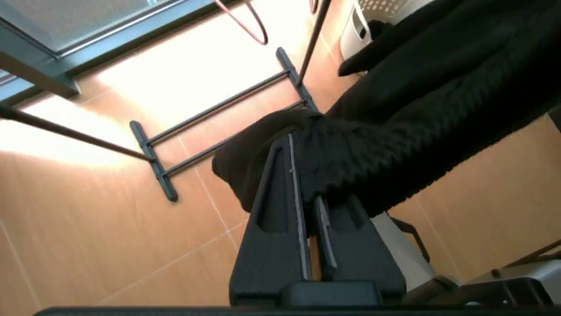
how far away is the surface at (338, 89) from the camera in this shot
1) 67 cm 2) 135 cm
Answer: 2)
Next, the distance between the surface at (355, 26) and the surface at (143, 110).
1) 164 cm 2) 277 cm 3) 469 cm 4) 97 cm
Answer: 4)
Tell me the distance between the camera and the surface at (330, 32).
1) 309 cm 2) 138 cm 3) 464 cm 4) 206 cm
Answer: 2)
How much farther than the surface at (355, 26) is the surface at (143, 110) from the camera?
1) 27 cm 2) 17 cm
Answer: 2)
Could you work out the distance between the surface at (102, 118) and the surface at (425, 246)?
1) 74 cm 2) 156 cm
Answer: 2)
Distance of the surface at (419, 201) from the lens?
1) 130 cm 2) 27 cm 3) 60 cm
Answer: 1)
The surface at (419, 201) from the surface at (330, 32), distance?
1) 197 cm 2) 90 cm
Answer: 2)
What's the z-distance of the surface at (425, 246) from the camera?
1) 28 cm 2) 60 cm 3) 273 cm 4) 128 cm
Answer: 4)
